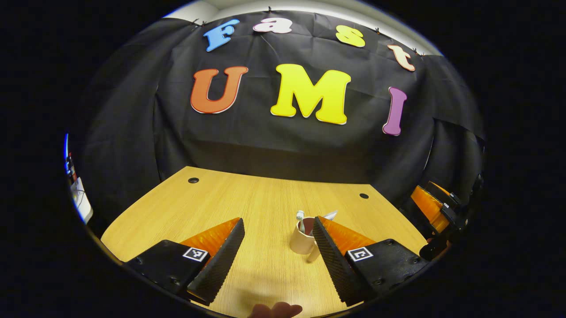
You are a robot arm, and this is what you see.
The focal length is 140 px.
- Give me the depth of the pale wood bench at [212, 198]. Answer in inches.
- 17.4 in
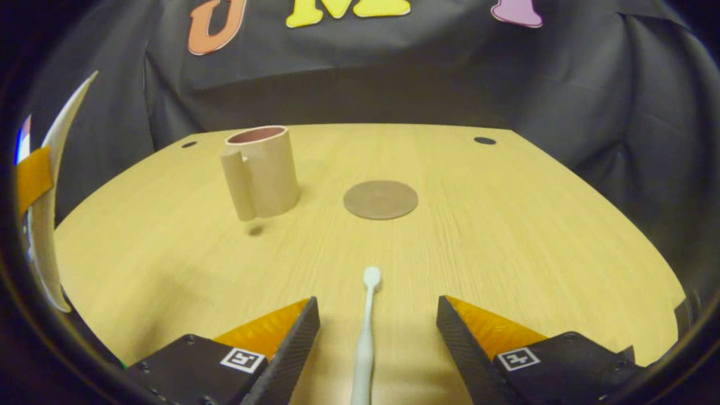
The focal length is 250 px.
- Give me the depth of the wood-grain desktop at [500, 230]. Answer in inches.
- 9.1 in
